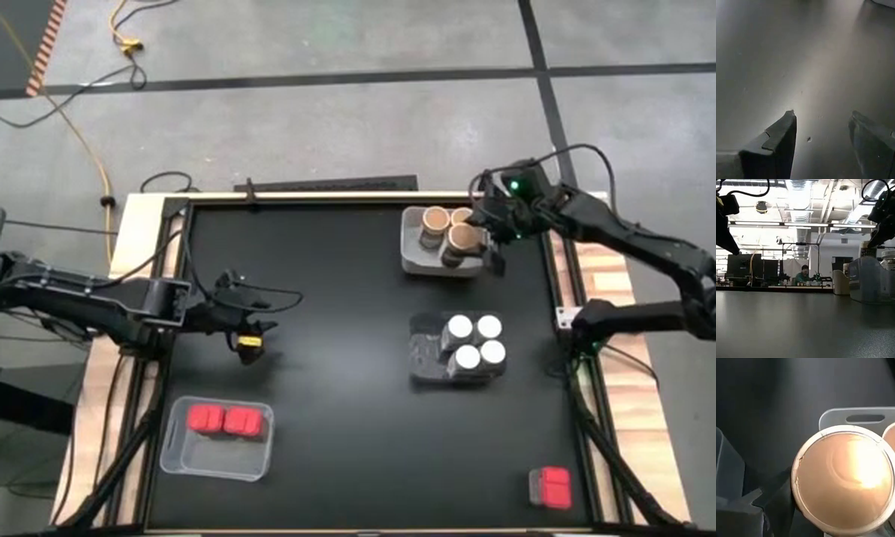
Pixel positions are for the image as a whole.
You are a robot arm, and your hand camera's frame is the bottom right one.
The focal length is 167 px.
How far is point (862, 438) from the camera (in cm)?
9.5
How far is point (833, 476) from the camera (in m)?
0.090
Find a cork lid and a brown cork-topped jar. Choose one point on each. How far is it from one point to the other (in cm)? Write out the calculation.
Cork lid: at (802, 505), depth ≈ 8.6 cm
Brown cork-topped jar: at (847, 477), depth ≈ 8.9 cm
Gap across the image ≈ 2.7 cm
Depth gap = 8.9 − 8.6 = 0.3 cm
Distance = √(gap across the image² + depth gap²) = √(2.7² + 0.3²) = 2.7 cm
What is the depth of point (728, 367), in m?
0.376
